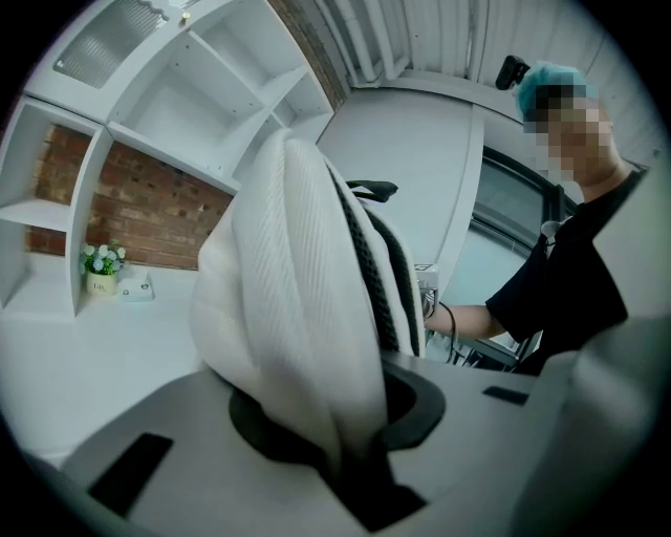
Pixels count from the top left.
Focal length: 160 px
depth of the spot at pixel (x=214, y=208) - 67.0 cm.
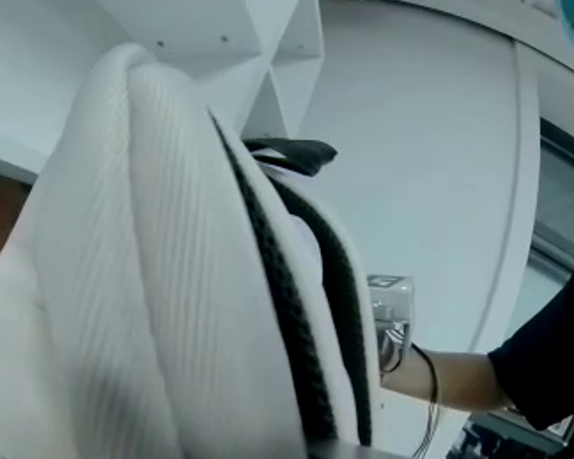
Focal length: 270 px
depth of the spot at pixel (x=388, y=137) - 104.1 cm.
